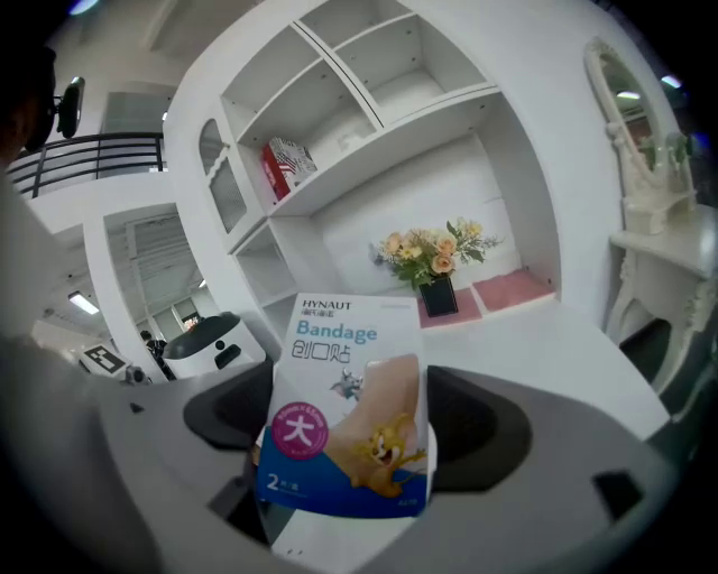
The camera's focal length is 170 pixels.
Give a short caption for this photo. Gripper holding a bandage box near white shelves
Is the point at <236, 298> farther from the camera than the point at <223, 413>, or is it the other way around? the point at <236, 298>
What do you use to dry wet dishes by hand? A dish towel
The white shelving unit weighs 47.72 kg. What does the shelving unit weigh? 47.72 kg
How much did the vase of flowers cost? Can't tell from the photo
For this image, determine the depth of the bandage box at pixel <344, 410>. roughly 7.1cm
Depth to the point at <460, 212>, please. roughly 48.6cm
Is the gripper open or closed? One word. Closed
